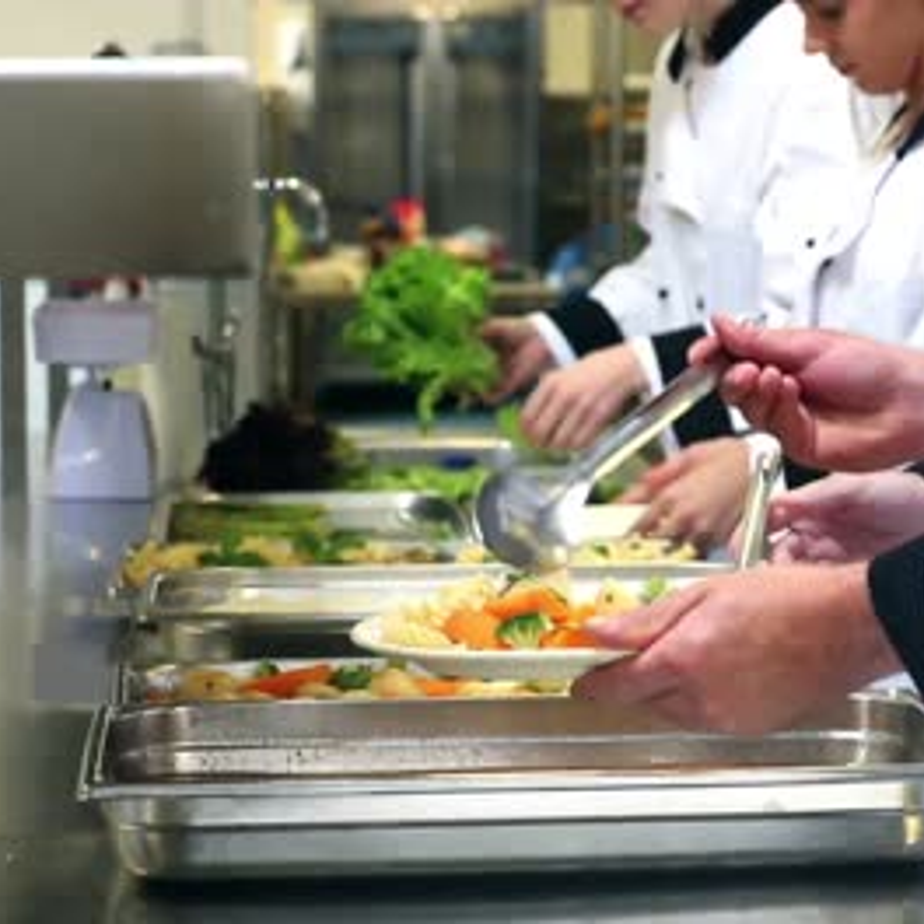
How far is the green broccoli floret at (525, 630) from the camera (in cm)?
153.7
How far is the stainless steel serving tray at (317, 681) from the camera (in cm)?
161.6
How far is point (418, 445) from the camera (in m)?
3.21
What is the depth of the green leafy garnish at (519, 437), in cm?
325.5
